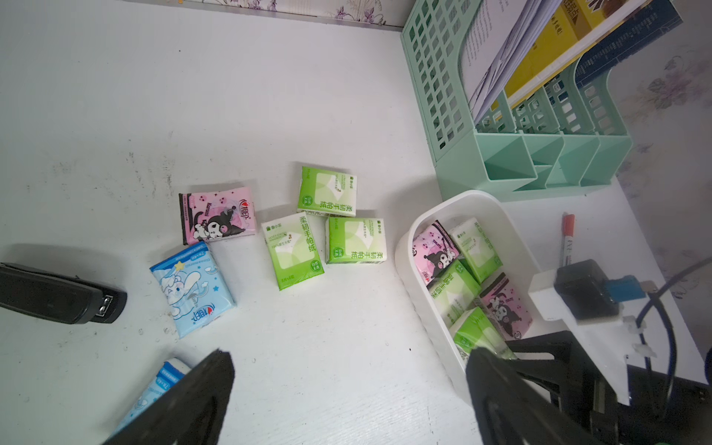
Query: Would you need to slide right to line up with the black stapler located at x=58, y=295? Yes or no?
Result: no
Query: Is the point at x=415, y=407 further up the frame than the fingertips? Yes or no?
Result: no
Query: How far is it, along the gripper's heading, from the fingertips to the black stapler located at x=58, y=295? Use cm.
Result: 9.7 centimeters
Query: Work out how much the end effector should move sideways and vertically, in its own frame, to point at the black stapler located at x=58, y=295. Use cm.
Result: left 24.6 centimeters; down 6.0 centimeters
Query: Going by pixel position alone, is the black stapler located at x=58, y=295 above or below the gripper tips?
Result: above
